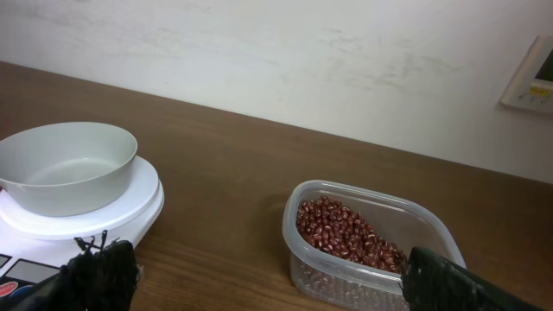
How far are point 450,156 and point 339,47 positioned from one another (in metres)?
0.34

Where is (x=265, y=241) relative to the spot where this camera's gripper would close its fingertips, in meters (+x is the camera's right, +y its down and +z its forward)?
(-0.010, 0.066, 0.230)

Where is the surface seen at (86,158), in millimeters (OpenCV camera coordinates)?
(-220, 4, 327)

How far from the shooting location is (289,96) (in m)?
0.61

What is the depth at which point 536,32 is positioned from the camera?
474 mm

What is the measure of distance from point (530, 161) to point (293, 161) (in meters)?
0.50

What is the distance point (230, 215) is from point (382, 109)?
407 mm

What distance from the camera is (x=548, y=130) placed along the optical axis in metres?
0.54

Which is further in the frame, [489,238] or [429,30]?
[429,30]

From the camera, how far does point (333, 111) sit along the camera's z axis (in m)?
0.61

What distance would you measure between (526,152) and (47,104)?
964mm

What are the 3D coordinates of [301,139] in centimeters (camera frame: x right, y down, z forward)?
(5.8, -3.2, 58.8)

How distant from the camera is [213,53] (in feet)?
1.97

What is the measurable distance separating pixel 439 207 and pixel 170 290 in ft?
1.34

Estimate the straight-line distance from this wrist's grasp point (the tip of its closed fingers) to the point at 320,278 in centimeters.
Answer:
17.9

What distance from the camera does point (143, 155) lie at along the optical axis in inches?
16.94

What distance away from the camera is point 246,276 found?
0.28 metres

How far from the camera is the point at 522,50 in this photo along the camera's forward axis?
48.9cm

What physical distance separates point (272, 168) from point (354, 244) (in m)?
0.22

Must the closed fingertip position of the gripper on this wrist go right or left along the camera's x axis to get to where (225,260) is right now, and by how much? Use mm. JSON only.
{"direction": "left", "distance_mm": 51}

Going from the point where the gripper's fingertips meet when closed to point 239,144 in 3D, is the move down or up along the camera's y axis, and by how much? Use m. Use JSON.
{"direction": "up", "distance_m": 0.054}

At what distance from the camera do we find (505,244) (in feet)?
1.29

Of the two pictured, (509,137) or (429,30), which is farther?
(509,137)

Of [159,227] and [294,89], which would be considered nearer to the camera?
[159,227]

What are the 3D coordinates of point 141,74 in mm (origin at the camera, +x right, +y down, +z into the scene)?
(-309, -187, 649)

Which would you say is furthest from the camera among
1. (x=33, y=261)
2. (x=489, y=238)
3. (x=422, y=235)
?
(x=489, y=238)

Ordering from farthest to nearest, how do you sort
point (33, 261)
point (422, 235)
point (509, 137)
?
point (509, 137), point (422, 235), point (33, 261)
